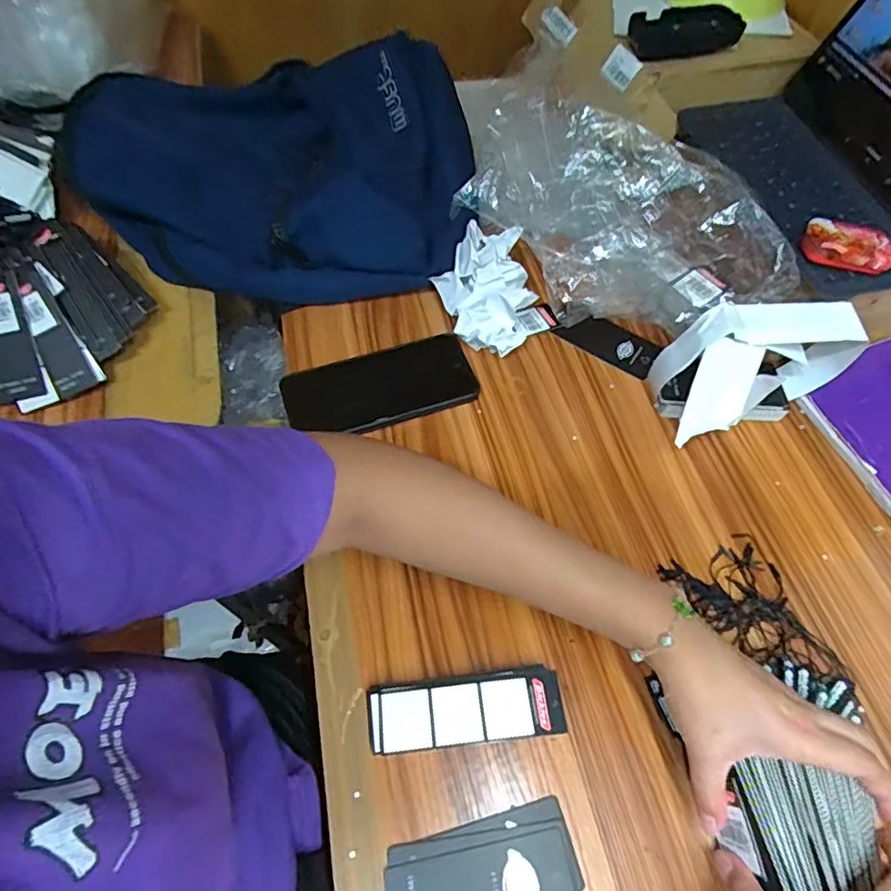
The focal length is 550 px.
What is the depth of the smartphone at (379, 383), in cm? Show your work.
Opposite edges: (286, 415), (471, 367)
Actual size across the line of sight ≈ 17.3 cm
Size in the image = √((471 − 286)² + (415 − 367)²) = 191 px
Distance = focal length × actual size / size in the image = 550 × 17.3 / 191 = 49.8 cm
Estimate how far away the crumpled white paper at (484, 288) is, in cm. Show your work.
Opposite edges: (473, 220), (474, 350)
Actual size across the line of sight ≈ 12.7 cm
Size in the image = √((474 − 473)² + (350 − 220)²) = 130 px
Distance = focal length × actual size / size in the image = 550 × 12.7 / 130 = 53.7 cm
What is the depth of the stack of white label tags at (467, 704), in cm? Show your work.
Opposite edges: (368, 723), (562, 699)
Actual size across the line of sight ≈ 13.0 cm
Size in the image = √((562 − 368)² + (723 − 699)²) = 195 px
Distance = focal length × actual size / size in the image = 550 × 13.0 / 195 = 36.7 cm
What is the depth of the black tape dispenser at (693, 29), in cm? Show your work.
Opposite edges: (626, 38), (746, 26)
Actual size across the line of sight ≈ 12.0 cm
Size in the image = √((746 − 626)² + (38 − 26)²) = 121 px
Distance = focal length × actual size / size in the image = 550 × 12.0 / 121 = 54.5 cm
